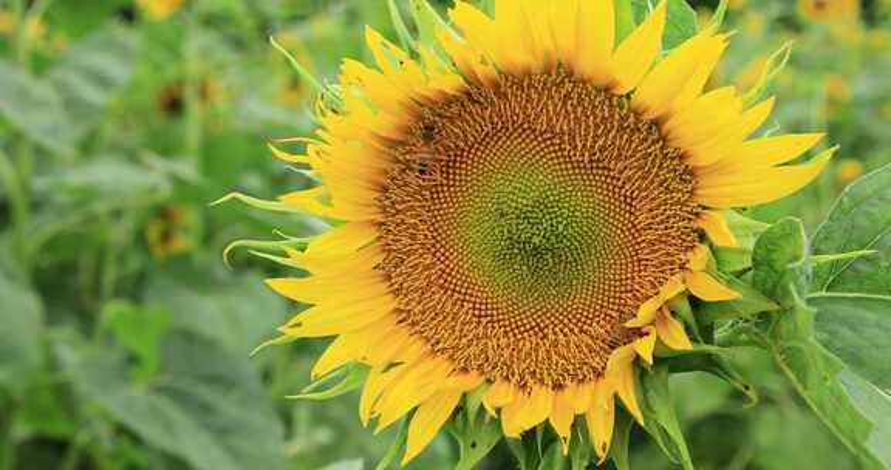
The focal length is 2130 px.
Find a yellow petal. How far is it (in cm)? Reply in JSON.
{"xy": [758, 183], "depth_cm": 96.9}
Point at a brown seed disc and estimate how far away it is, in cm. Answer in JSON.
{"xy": [531, 226], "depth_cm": 104.7}
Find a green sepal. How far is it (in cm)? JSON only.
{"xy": [712, 367], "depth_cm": 98.8}
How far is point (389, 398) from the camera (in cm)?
103.6
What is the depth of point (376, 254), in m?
1.071
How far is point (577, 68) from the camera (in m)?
1.006
